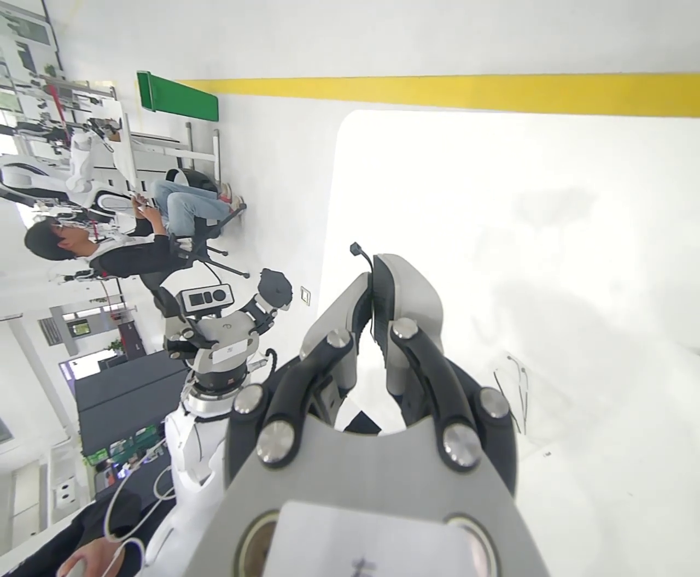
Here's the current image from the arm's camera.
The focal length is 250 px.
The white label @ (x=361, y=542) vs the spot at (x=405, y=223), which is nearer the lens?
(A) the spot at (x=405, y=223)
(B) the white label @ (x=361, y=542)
(B)
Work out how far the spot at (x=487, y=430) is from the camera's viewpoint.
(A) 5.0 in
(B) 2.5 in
(B)
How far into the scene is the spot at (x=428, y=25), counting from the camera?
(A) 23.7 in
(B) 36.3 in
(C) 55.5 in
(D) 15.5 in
(B)
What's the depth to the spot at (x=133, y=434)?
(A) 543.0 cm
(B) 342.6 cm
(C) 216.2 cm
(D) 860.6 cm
(B)
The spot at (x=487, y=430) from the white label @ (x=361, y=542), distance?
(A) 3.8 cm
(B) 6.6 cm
(A)
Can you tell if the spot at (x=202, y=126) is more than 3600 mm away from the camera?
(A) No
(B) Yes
(A)
